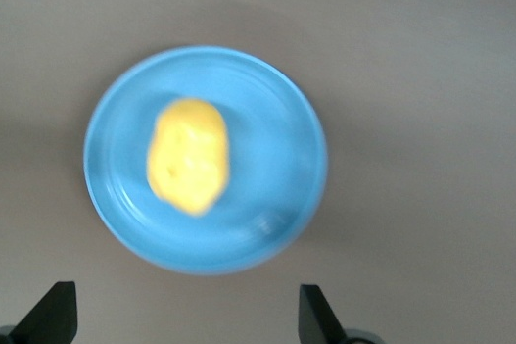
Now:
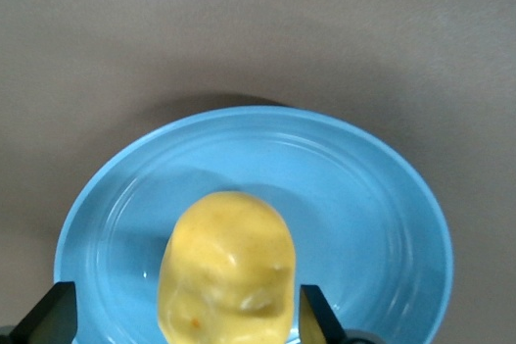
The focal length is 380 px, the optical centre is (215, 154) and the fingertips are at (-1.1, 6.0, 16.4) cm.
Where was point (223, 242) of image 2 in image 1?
[185, 121]
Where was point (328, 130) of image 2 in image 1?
[246, 64]
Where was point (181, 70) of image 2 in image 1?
[158, 28]
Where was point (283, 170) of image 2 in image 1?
[222, 91]
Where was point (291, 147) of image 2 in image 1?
[225, 76]
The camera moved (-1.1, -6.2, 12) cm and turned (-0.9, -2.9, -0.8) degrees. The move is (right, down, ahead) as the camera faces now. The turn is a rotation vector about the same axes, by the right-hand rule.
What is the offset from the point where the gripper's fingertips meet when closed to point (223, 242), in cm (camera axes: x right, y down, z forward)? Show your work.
In image 1: (185, 121)
Lens distortion: small
Without the rotation = (185, 121) rotated by (0.9, 2.9, 0.8) degrees = (205, 115)
Disparity in y = 115 - 242 = -127 px
Pixels from centre = 115 - 154 = -39 px
Depth = (focal length * move down - pixels from centre * move ahead) / disparity = (380 * (-6.2) - (-39) * 12) / (-127) = (-2356 - (-468)) / (-127) = -1888 / (-127) = 14.9 cm
Right of the camera = (x - centre x) * depth / focal length = (223 - 215) * 14.9 / 380 = 0.3 cm
Down from the camera = (y - centre y) * depth / focal length = (242 - 154) * 14.9 / 380 = 3.5 cm
Offset = (right, down, depth) - fingertips = (0.3, 3.5, 14.9) - (-1.1, 6.0, 16.4) = (1.4, -2.5, -1.5) cm
If I closed now, would that point be between the fingertips? no
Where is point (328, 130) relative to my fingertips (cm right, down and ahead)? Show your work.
In image 1: (246, 64)
Lens distortion: small
Without the rotation = (246, 64) rotated by (0.9, 2.9, 0.8) degrees = (267, 58)
Disparity in y = 58 - 130 = -72 px
Pixels from centre = 58 - 154 = -96 px
Depth = (focal length * move down - pixels from centre * move ahead) / disparity = (380 * (-6.2) - (-96) * 12) / (-72) = (-2356 - (-1152)) / (-72) = -1204 / (-72) = 16.7 cm
Right of the camera = (x - centre x) * depth / focal length = (328 - 215) * 16.7 / 380 = 5.0 cm
Down from the camera = (y - centre y) * depth / focal length = (130 - 154) * 16.7 / 380 = -1.1 cm
Offset = (right, down, depth) - fingertips = (5.0, -1.1, 16.7) - (-1.1, 6.0, 16.4) = (6.1, -7.1, 0.3) cm
If I closed now, would that point be between the fingertips? no
